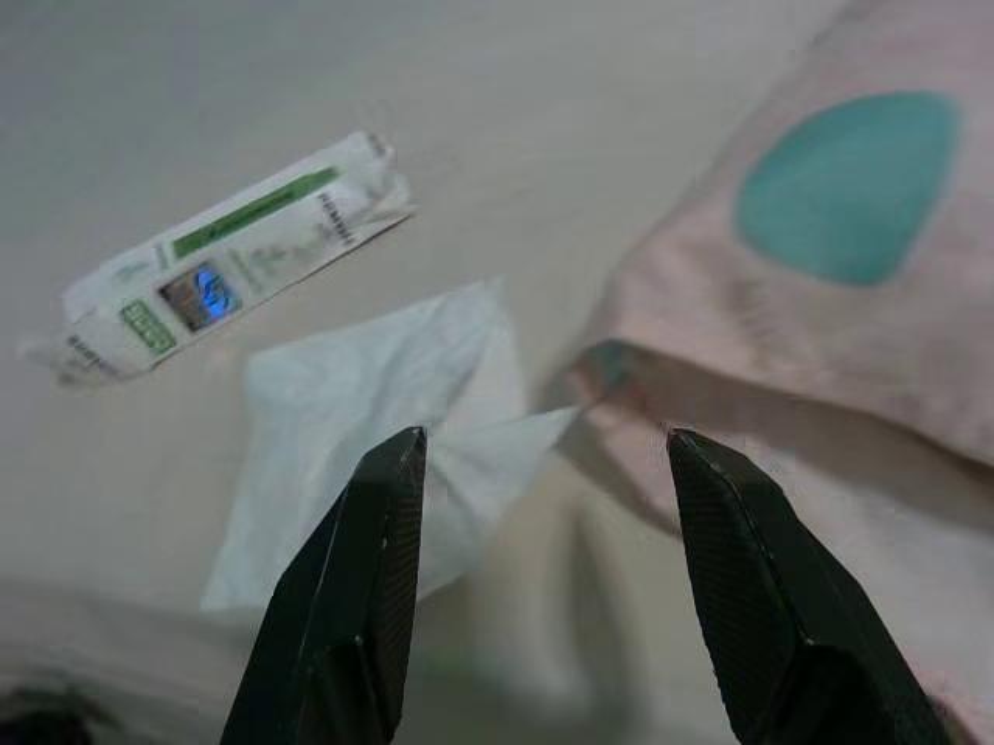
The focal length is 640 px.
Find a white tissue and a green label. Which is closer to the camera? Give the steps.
White tissue: pixel (432, 365), depth: about 20.8 cm
Green label: pixel (312, 182), depth: about 26.9 cm
Depths: 20.8 < 26.9
Closer: white tissue
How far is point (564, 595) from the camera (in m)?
0.171
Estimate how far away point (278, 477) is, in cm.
21.1
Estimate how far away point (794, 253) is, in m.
0.129
